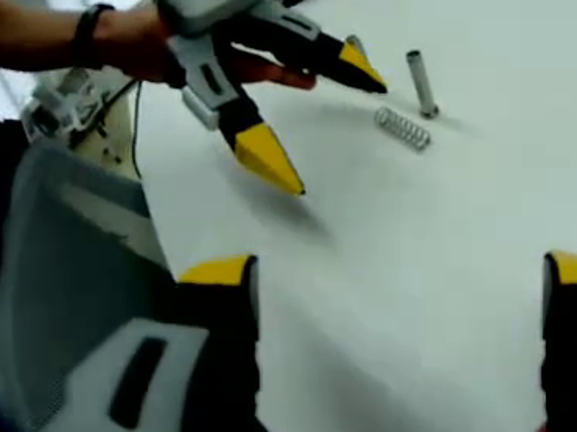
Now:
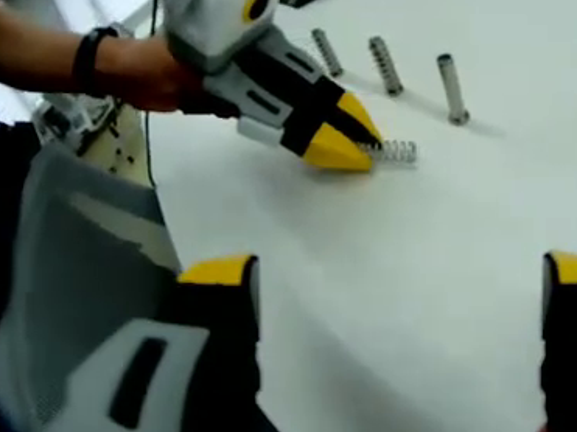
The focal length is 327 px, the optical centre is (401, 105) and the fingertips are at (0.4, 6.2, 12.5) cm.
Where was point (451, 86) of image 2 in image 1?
[421, 81]
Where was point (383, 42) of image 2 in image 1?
[358, 40]
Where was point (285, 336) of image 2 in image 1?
[278, 333]
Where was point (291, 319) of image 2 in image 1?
[279, 311]
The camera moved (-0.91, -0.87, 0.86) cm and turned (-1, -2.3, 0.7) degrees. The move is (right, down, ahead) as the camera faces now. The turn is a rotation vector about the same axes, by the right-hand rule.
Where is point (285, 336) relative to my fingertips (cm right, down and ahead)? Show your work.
Match in image 1: (278, 333)
Lens distortion: too large to triangulate
Estimated depth ~ 15.3 cm
Right of the camera ~ -7.1 cm
Down from the camera ~ 14.0 cm
From the fingertips = (right, down, depth) - fingertips = (-7.1, 14.0, 15.3) - (0.4, 6.2, 12.5) = (-7.5, 7.8, 2.8) cm
Would closing now pinch that exact spot? no
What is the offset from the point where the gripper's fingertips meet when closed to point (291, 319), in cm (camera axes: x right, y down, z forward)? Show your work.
Match in image 1: (279, 311)
Lens distortion: too large to triangulate
Estimated depth ~ 16.2 cm
Right of the camera ~ -6.8 cm
Down from the camera ~ 13.2 cm
From the fingertips = (right, down, depth) - fingertips = (-6.8, 13.2, 16.2) - (0.4, 6.2, 12.5) = (-7.2, 7.0, 3.7) cm
Would closing now pinch that exact spot? no
